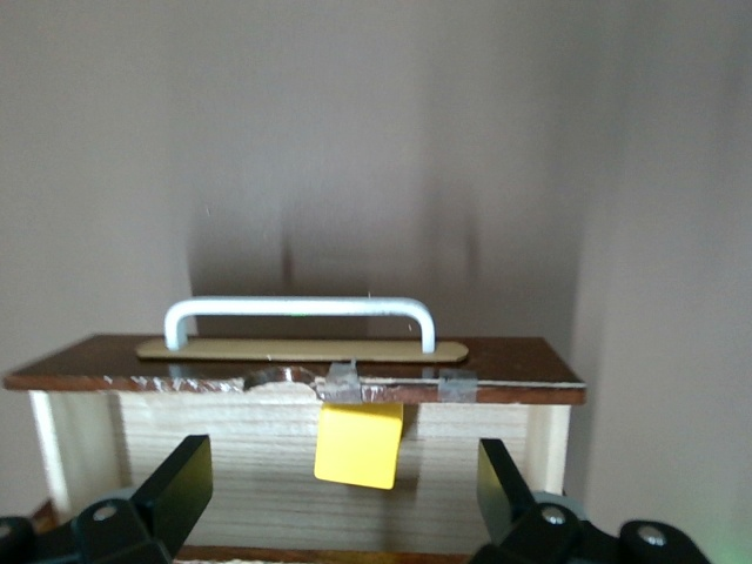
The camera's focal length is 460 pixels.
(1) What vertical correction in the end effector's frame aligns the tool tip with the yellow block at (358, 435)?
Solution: 43 millimetres down
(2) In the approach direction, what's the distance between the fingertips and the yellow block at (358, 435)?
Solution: 104 millimetres
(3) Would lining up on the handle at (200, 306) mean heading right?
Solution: no
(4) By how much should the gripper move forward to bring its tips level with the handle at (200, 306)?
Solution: 121 millimetres
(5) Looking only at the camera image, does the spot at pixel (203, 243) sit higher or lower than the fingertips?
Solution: higher
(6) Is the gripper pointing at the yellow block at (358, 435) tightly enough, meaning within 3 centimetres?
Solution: no
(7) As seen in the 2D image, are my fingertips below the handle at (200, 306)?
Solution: yes
